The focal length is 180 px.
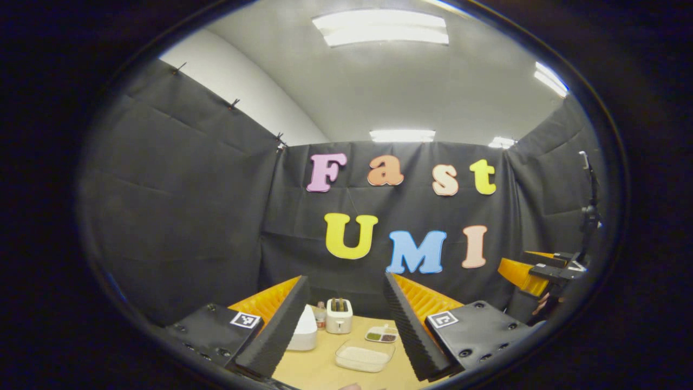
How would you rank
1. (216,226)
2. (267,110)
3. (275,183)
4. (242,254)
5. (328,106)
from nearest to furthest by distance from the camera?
(216,226) < (242,254) < (275,183) < (267,110) < (328,106)

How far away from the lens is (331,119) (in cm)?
293.3

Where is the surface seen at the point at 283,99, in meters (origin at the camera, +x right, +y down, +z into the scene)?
(-0.971, -1.670, 2.091)

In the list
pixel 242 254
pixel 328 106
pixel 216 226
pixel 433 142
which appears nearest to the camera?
pixel 216 226

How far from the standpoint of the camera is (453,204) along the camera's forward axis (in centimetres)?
97.7

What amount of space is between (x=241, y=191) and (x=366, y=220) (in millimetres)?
913

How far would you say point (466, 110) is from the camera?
2031mm

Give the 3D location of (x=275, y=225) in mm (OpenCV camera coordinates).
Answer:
(-570, 248, 1260)

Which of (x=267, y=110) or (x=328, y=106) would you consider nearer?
(x=267, y=110)

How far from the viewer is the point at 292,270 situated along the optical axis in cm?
112.2

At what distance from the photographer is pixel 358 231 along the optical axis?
3.661ft

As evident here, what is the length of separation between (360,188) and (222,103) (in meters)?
1.263

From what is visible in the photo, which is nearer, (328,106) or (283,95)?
(283,95)

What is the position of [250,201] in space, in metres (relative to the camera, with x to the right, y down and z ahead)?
(-0.735, 0.035, 1.167)

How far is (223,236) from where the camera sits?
885 millimetres

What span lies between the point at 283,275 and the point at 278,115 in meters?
2.216

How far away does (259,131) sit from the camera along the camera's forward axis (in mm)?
1234

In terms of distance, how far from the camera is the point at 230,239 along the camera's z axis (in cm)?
94.0

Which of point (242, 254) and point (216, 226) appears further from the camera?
point (242, 254)

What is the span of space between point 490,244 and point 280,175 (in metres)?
1.687

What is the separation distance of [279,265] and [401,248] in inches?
35.20

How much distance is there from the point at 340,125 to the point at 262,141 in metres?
2.187

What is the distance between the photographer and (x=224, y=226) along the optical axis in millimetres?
911
